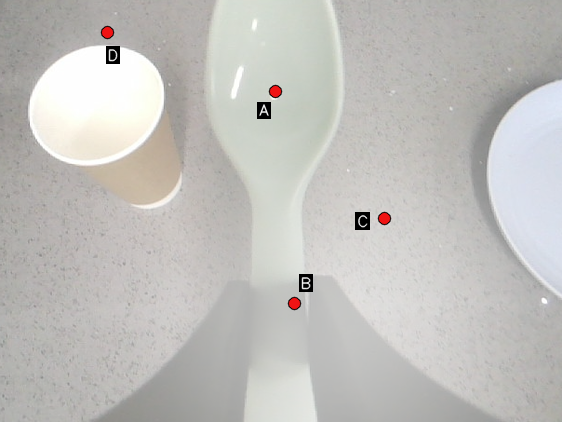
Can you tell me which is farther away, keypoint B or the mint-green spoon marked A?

mint-green spoon marked A

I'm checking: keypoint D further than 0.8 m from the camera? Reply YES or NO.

NO

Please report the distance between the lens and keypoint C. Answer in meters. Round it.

0.41

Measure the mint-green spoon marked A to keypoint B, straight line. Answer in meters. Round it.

0.08

